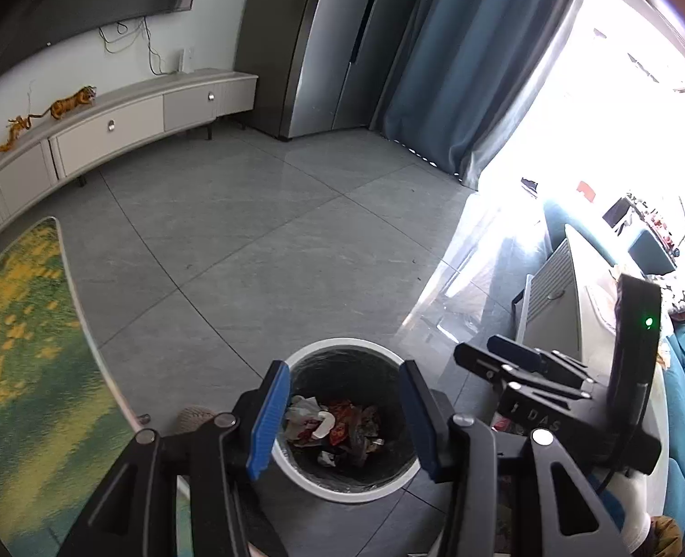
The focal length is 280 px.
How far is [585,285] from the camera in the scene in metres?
0.498

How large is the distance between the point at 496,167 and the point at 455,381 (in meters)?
1.601

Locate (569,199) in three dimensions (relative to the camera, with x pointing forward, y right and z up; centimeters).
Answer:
(117.1, 130.6, 47.7)

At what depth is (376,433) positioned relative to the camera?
0.435 meters

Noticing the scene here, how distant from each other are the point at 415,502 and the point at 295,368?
0.457 meters

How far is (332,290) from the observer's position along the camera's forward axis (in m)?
0.828

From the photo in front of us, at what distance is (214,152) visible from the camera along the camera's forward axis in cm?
123.7

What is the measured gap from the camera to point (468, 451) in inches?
2.33

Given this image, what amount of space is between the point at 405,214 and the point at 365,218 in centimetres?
22.2

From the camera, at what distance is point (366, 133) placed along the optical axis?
1883 mm

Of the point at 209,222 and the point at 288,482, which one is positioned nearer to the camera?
the point at 288,482

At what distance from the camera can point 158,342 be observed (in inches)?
22.72

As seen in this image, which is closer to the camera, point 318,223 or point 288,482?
point 288,482

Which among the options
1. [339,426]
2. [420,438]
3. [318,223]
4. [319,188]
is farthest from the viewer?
[319,188]

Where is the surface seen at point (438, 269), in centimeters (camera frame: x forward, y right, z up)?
(102.6, 36.8, 3.6)

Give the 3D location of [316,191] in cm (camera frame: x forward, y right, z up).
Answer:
(116.6, -11.3, 37.5)

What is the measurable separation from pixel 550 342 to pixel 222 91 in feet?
5.751

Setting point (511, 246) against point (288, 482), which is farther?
point (511, 246)

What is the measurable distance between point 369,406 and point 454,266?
0.781m

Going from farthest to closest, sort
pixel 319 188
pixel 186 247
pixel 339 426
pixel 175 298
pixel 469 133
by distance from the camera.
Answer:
pixel 469 133 → pixel 319 188 → pixel 186 247 → pixel 175 298 → pixel 339 426

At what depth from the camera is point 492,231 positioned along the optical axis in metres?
1.394

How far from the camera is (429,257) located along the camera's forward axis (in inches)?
41.80

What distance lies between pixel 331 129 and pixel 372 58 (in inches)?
22.84
